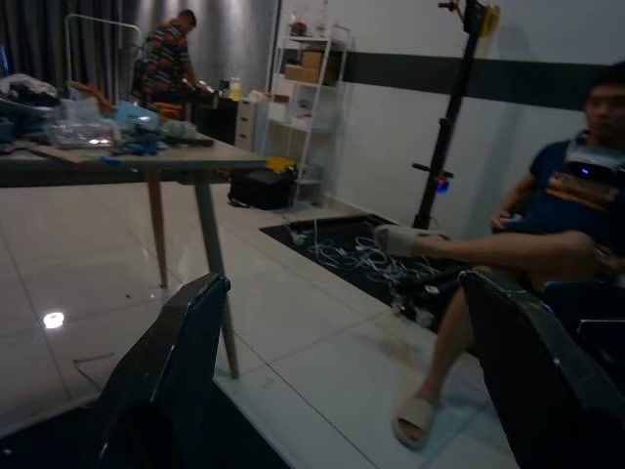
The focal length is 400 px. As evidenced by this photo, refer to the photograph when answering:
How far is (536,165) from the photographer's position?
1.566 meters

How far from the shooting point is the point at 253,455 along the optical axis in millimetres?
983

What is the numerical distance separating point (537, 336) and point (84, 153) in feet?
3.086

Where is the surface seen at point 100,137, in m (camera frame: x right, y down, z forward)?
(-0.497, -0.217, 0.916)

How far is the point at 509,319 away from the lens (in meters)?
0.086

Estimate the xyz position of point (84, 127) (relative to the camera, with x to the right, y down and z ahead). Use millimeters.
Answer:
(-537, -241, 922)

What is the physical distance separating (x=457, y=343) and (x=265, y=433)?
0.613 m

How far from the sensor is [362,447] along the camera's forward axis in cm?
107.2

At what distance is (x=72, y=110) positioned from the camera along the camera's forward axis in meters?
1.007

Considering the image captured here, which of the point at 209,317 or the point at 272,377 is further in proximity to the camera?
the point at 272,377

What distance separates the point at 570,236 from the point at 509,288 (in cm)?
114.5

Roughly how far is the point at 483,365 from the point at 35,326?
1614 millimetres

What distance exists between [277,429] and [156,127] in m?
0.856

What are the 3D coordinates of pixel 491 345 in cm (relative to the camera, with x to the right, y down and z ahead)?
(4.1, 2.7, 9.3)

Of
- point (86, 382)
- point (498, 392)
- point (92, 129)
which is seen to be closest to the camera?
point (498, 392)

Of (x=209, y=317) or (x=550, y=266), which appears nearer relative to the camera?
(x=209, y=317)

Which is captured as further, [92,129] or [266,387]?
[266,387]

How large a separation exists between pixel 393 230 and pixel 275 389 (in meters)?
0.640

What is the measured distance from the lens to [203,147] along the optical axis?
108.9cm

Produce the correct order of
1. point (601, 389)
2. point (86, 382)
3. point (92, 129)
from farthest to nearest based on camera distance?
point (86, 382)
point (92, 129)
point (601, 389)

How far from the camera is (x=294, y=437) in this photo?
3.481 feet

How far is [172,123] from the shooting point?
3.505ft

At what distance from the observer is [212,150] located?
1.064 m
